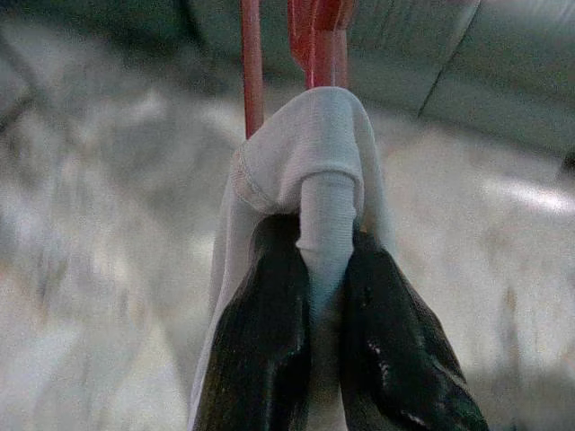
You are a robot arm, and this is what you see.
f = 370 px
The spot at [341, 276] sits 6.9cm from the camera.
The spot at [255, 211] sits 9.0cm from the camera.
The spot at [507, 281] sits 87.6cm from the camera.
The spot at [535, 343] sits 81.3cm from the camera.
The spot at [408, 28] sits 82.8cm from the camera.
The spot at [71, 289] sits 78.7cm from the camera.
